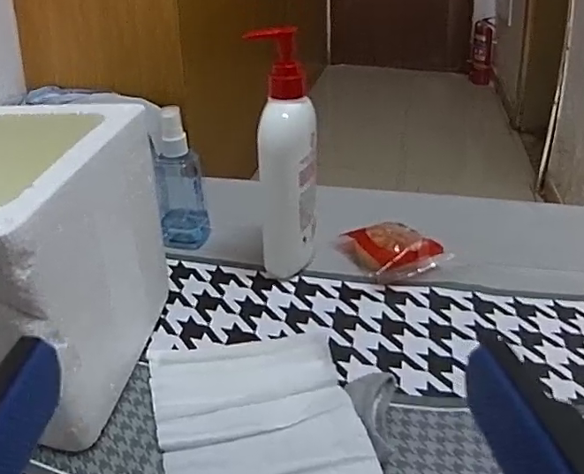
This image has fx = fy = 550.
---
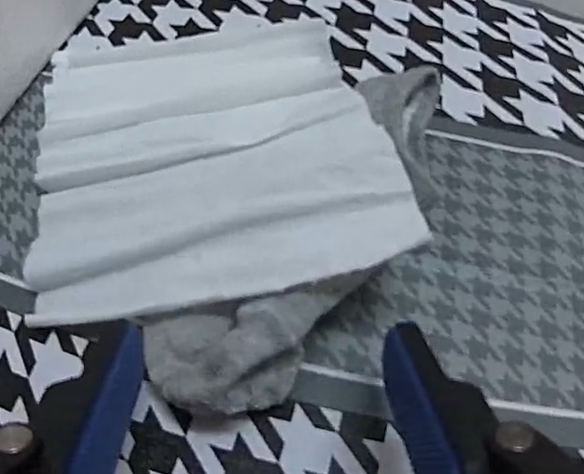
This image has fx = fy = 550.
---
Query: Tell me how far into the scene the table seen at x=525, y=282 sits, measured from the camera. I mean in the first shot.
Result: 43.4 centimetres
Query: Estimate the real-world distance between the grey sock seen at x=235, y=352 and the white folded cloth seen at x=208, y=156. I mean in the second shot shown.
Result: 7.3 centimetres
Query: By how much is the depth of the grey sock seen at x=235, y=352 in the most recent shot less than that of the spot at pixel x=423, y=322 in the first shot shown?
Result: 27.6 centimetres
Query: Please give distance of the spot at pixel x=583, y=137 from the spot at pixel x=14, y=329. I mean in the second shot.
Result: 22.3 centimetres
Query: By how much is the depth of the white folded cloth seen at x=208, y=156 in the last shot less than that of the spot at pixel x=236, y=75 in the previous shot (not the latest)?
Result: 174.3 centimetres
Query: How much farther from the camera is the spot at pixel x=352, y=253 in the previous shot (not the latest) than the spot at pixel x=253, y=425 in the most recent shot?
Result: 34.5 centimetres
